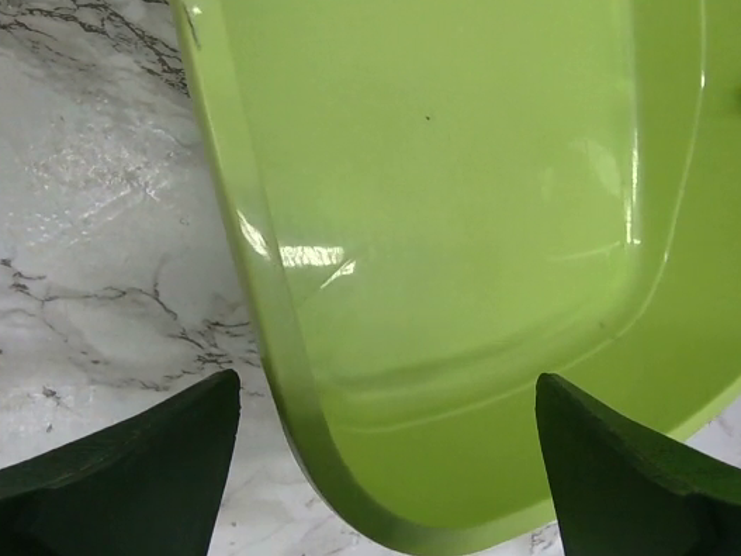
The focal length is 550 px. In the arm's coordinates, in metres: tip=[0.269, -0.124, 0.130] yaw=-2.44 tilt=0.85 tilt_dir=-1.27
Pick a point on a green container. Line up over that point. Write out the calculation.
Green container: at (495, 178)
Where the gripper would land: (307, 337)
Gap right in the picture ≈ 0.095 m
Gap up in the picture ≈ 0.071 m
Picture right, in the arm's axes = (cos(yaw), sin(yaw)) = (cos(-2.44), sin(-2.44)) = (-0.764, -0.645)
Picture up, in the arm's axes = (-sin(yaw), cos(yaw)) = (0.645, -0.764)
Move = gap right × picture right + gap up × picture up = 0.095 × (-0.764, -0.645) + 0.071 × (0.645, -0.764) = (-0.027, -0.116) m
New position = tip + move = (0.269, -0.124) + (-0.027, -0.116) = (0.242, -0.240) m
Distance to move = √((-0.027)² + (-0.116)²) = 0.119 m
Already lined up (within 0.02 m)? 0.119 ≥ 0.02, so no
